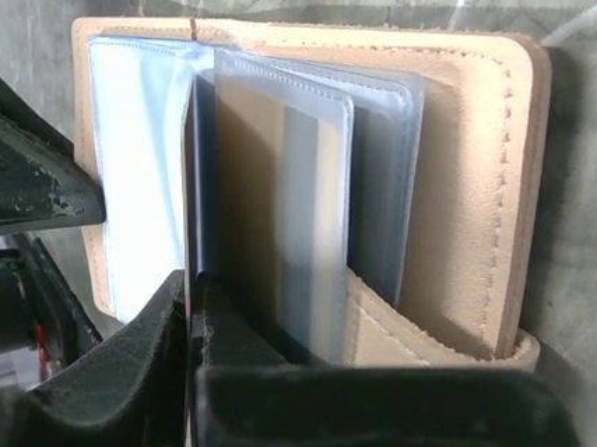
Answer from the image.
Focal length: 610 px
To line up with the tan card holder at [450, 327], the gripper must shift right.
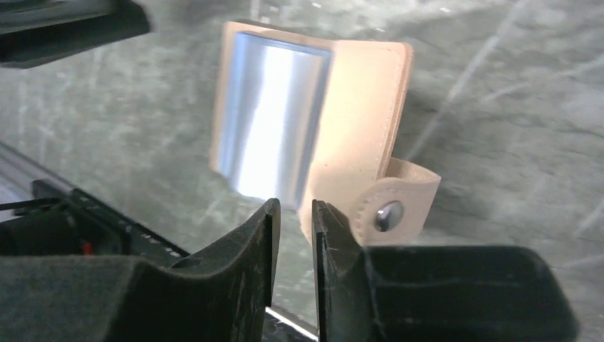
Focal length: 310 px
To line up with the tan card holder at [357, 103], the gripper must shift right.
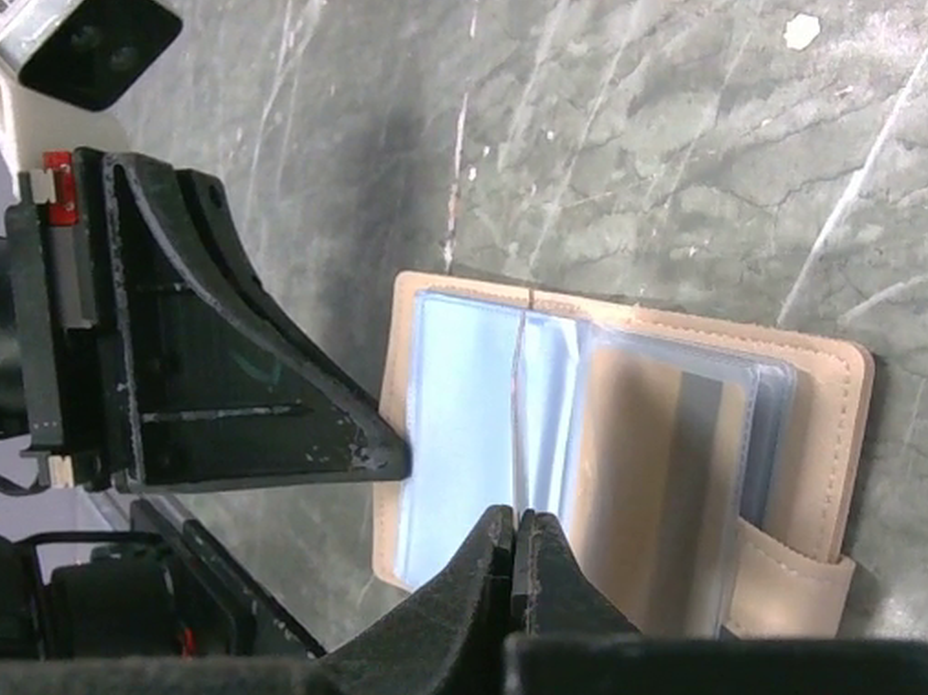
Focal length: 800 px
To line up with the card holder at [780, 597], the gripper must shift right.
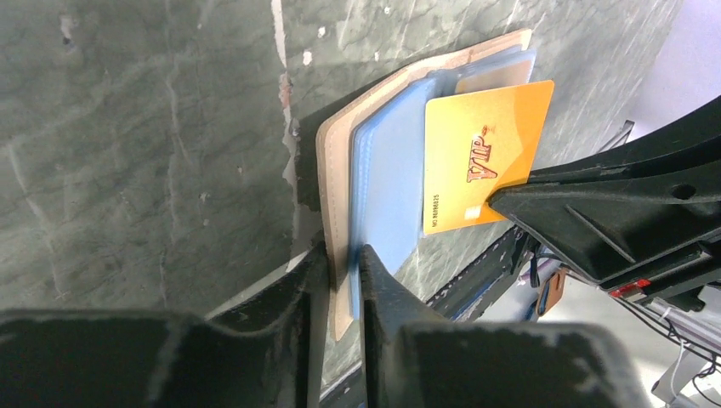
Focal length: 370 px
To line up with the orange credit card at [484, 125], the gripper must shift right.
